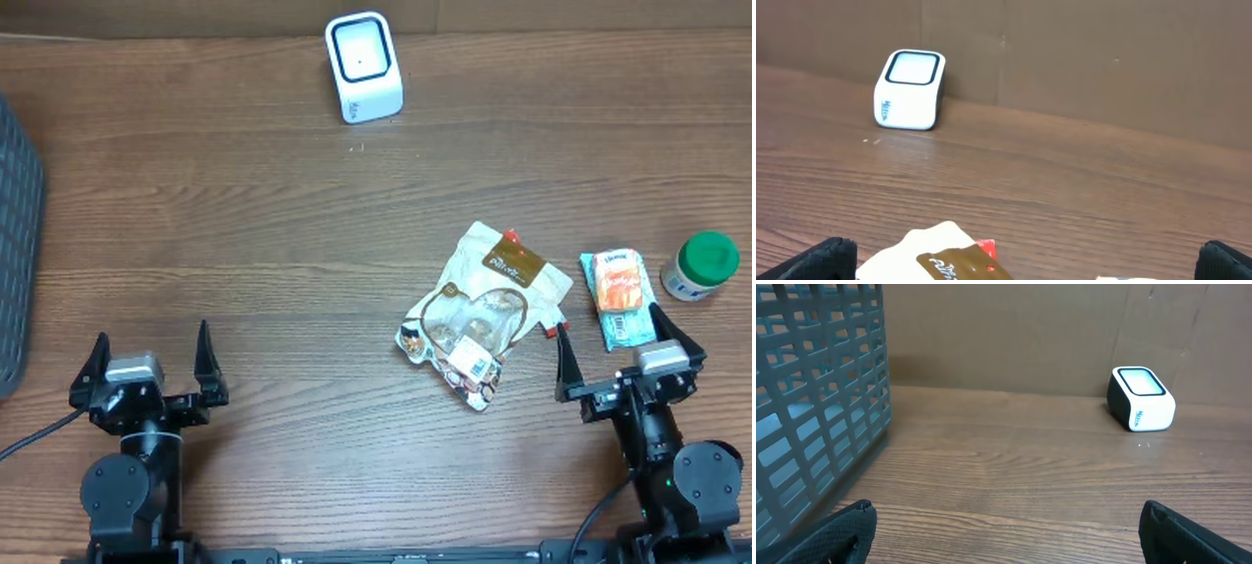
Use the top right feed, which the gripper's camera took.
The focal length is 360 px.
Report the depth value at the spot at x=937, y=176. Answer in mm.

441mm

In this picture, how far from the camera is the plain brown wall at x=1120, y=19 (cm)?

53.0cm

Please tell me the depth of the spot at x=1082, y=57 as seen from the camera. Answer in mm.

570mm

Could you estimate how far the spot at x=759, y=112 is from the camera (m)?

0.556m

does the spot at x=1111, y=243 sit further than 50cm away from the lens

No

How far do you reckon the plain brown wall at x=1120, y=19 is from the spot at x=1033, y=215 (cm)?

33.5cm

